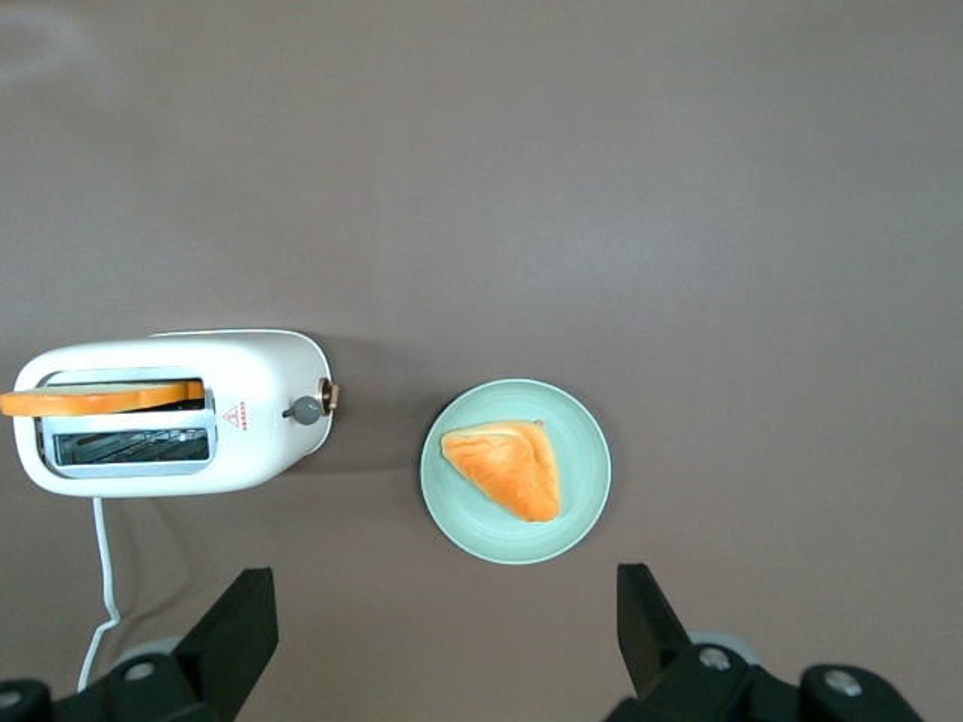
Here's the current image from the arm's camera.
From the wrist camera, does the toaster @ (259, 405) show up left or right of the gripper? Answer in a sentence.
Compared with the jaws, the toaster @ (259, 405) is off to the left.
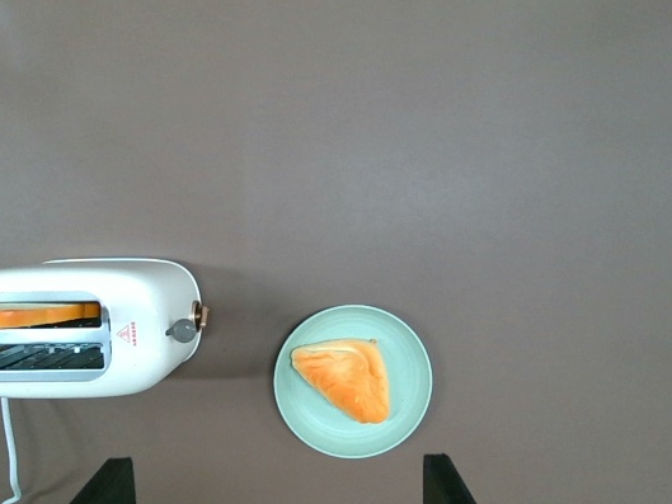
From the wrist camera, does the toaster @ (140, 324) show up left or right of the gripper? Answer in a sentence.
Compared with the jaws, the toaster @ (140, 324) is off to the left.
